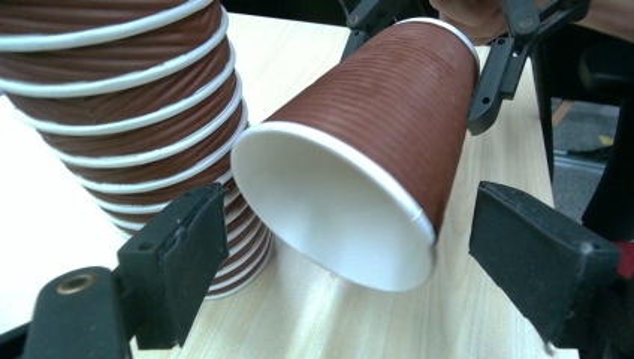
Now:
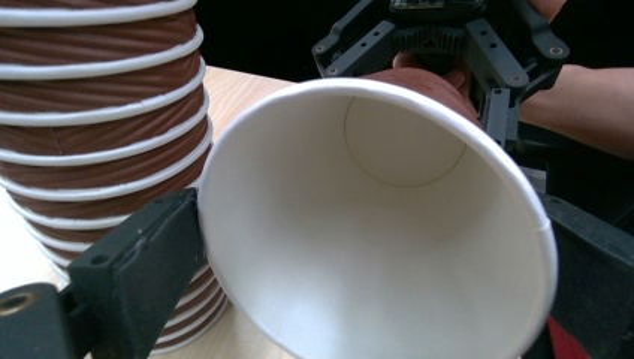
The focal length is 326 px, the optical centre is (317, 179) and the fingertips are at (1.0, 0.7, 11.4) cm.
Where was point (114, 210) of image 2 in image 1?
[153, 174]
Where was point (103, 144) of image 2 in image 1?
[134, 110]
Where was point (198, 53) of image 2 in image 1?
[218, 3]
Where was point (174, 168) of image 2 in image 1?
[207, 129]
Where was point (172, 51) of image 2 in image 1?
[188, 5]
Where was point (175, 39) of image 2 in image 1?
out of view
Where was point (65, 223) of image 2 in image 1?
[111, 188]
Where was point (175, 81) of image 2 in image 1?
[197, 37]
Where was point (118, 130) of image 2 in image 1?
[146, 95]
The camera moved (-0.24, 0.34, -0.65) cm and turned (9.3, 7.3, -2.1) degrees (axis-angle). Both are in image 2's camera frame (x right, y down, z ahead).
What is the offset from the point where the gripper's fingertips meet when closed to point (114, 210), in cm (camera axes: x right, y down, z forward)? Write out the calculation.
Match in image 1: (153, 174)
Lens distortion: small, but the parallax is too slight for a reliable depth
Depth by eye ≈ 12.4 cm
Right of the camera = (x - centre x) · depth / focal length = (114 - 317) · 12.4 / 326 = -7.7 cm
Down from the camera = (y - centre y) · depth / focal length = (210 - 179) · 12.4 / 326 = 1.2 cm
Offset = (right, down, depth) - fingertips = (-7.7, 1.2, 12.4) - (1.0, 0.7, 11.4) = (-8.7, 0.5, 1.0) cm
Between the fingers? no
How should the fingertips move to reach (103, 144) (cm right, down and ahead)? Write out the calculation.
Match in image 1: (134, 110)
Lens distortion: small
Corrected for the turn = (134, 110) rotated by (-9.3, -7.3, 2.1) degrees = (82, 153)
Shift in x = 82 - 103 = -21 px
Pixels from centre = 82 - 317 = -235 px
Depth = (focal length · move right - pixels from centre · move ahead) / shift = (326 · (-0.24) - (-235) · (-0.65)) / (-21) = (-78.24 - 152.75) / (-21) = -230.99 / (-21) = 11.0 cm
Right of the camera = (x - centre x) · depth / focal length = (103 - 317) · 11.0 / 326 = -7.2 cm
Down from the camera = (y - centre y) · depth / focal length = (144 - 179) · 11.0 / 326 = -1.2 cm
Offset = (right, down, depth) - fingertips = (-7.2, -1.2, 11.0) - (1.0, 0.7, 11.4) = (-8.2, -1.9, -0.4) cm
Between the fingers? no
